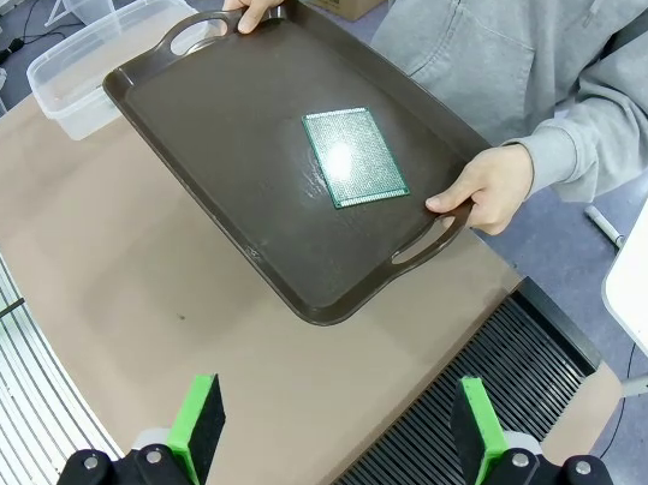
sensor-to-spot at (x=332, y=48) distance	56.1 cm.
lens-to-spot at (x=571, y=375) distance	54.2 cm.
closer to viewer the spot at (x=257, y=322) vs the spot at (x=525, y=214)	The spot at (x=257, y=322).
estimated depth of the spot at (x=628, y=52)	40.9 cm.
the spot at (x=338, y=441) distance to camera	51.2 cm.
